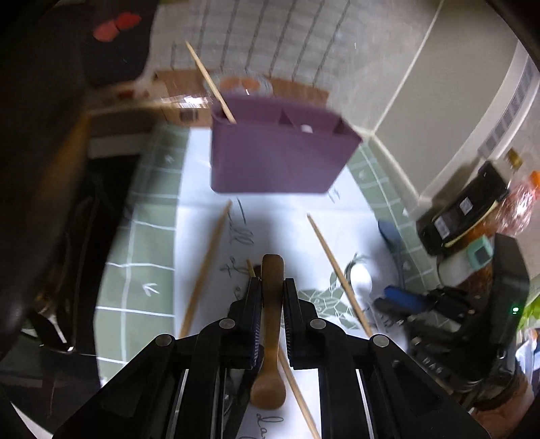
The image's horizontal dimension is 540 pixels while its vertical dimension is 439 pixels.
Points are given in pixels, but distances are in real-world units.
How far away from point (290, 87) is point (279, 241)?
0.266 meters

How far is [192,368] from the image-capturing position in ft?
0.169

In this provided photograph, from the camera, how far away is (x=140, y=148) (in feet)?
0.866

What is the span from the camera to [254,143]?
20.3cm

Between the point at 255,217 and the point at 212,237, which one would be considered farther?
the point at 255,217

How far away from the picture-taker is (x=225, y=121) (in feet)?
0.580

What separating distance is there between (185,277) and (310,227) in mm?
163

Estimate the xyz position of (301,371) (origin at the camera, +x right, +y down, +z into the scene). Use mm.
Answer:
(29, 136, 160)

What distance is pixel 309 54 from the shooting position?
0.247 m

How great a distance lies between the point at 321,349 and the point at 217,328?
0.136 ft

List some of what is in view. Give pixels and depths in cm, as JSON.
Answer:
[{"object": "green grid-patterned mat", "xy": [145, 263], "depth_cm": 17.0}, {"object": "purple rectangular utensil holder", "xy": [277, 155], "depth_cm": 22.4}, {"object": "white printed paper sheet", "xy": [270, 216], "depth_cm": 25.8}, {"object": "brown wooden spoon", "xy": [270, 338], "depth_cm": 12.2}]

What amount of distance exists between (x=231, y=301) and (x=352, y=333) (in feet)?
0.447

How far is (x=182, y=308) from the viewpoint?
0.168 metres

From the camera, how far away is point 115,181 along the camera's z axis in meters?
0.219

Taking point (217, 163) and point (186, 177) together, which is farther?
point (186, 177)

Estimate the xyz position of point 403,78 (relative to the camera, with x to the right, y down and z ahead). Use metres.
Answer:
(0.273, -0.307, 0.276)

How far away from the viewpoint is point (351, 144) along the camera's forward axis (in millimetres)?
232

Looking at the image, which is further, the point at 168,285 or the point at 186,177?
the point at 186,177
